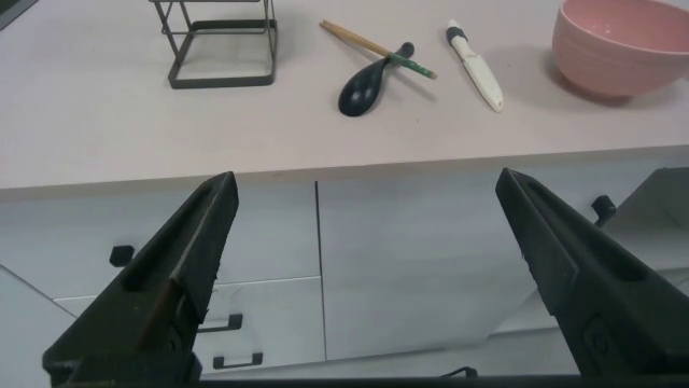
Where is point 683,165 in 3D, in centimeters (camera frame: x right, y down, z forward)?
(38.4, -3.8, 38.9)

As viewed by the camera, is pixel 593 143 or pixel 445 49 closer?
pixel 593 143

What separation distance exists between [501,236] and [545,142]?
0.174 meters

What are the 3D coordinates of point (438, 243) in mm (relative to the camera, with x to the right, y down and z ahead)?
(129, 59, 471)

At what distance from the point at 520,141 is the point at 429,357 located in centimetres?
77.5

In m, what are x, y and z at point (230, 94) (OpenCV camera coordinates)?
(-0.122, -0.114, 0.383)

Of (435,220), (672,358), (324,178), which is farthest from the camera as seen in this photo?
(435,220)

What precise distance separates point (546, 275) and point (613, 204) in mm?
446

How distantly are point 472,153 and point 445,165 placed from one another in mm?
29

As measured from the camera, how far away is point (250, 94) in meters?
0.383

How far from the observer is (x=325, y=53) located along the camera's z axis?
0.448 metres

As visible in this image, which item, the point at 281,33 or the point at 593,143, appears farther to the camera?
the point at 281,33

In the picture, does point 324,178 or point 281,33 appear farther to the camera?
point 281,33

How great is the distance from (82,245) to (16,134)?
0.124 metres

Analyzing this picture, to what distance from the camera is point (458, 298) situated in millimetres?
652

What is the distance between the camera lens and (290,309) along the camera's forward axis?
592 mm

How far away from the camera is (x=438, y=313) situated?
70.4 centimetres

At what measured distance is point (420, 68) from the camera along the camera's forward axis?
37.0 cm

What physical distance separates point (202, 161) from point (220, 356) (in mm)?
593

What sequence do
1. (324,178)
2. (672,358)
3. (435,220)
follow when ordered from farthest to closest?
(435,220) > (324,178) > (672,358)

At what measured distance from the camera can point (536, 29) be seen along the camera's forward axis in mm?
527

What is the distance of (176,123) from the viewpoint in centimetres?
35.1

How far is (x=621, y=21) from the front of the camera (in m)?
0.421
